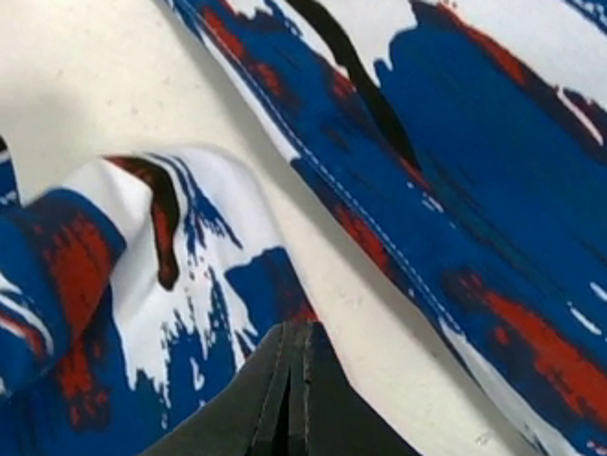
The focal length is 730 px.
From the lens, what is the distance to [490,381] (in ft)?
0.80

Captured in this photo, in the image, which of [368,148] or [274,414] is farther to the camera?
[368,148]

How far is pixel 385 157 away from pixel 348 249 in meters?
0.04

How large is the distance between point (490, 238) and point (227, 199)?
0.10 metres

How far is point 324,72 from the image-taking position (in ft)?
0.92

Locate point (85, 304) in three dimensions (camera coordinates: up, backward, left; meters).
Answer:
(-0.026, -0.247, 0.074)

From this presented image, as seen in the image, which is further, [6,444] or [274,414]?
[6,444]

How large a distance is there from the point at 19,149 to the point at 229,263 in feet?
0.37

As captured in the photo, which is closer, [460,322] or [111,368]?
[460,322]

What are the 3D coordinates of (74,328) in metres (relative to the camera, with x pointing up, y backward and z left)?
(-0.034, -0.245, 0.077)

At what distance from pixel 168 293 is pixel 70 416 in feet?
0.20

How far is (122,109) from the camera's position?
32.2 centimetres

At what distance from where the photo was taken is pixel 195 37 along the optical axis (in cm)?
32.7

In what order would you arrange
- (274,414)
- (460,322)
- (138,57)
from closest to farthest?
(274,414) → (460,322) → (138,57)

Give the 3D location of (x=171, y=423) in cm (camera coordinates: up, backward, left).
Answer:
(-7.4, -27.6, 5.0)

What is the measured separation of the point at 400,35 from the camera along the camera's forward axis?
0.28 metres

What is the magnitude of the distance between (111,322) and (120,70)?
0.12 meters

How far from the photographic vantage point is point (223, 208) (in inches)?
11.58

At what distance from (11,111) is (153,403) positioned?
0.491ft

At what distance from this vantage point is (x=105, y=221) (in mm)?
254

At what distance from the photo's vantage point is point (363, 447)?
8.3cm

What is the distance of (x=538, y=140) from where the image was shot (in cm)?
26.8

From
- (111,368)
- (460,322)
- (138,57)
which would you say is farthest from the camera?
(138,57)
